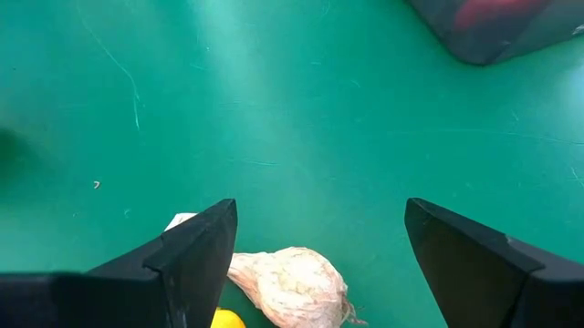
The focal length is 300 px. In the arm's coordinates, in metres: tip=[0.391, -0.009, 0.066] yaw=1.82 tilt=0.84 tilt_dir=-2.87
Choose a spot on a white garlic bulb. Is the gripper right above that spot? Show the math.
White garlic bulb: at (290, 284)
Where the gripper would land: (314, 243)
Error right in the picture ≈ -0.011 m
Error up in the picture ≈ -0.020 m
Picture right, in the arm's axes = (cos(yaw), sin(yaw)) = (cos(1.82), sin(1.82)) = (-0.247, 0.969)
Picture up, in the arm's axes = (-sin(yaw), cos(yaw)) = (-0.969, -0.247)
Move = error right × picture right + error up × picture up = -0.011 × (-0.247, 0.969) + (-0.020) × (-0.969, -0.247) = (0.022, -0.006) m
Goal = tip + move = (0.391, -0.009) + (0.022, -0.006) = (0.413, -0.015) m
Distance to move = √(0.022² + (-0.006)²) = 0.023 m
Lined up (within 0.02 m)? 0.023 ≥ 0.02, so no
